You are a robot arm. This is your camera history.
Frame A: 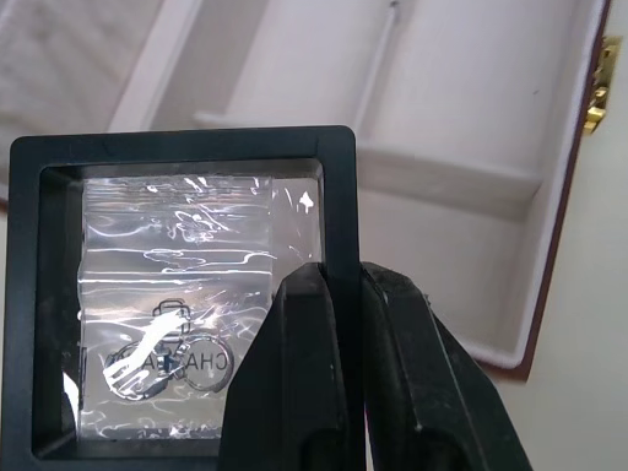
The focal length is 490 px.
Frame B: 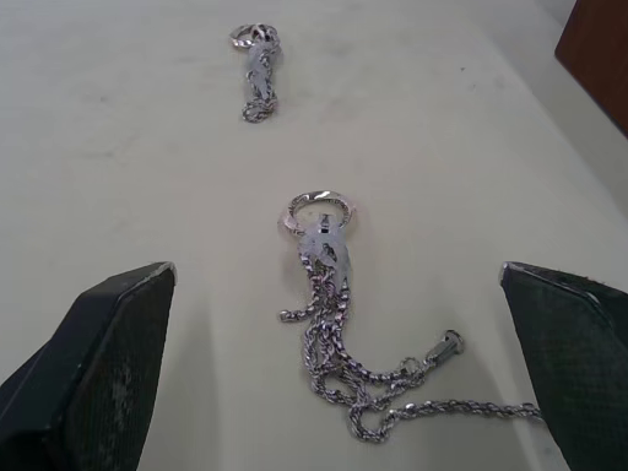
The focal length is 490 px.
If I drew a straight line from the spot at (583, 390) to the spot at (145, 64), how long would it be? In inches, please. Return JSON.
{"estimate_in": 7.7}
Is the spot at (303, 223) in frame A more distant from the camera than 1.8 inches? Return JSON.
{"estimate": true}
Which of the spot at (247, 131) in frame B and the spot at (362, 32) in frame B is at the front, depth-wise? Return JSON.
{"estimate": "spot at (247, 131) in frame B"}
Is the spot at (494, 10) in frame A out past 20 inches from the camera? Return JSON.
{"estimate": false}
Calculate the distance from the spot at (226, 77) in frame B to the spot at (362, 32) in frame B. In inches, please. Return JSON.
{"estimate_in": 2.7}
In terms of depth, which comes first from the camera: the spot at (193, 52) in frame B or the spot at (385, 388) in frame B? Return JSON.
{"estimate": "spot at (385, 388) in frame B"}
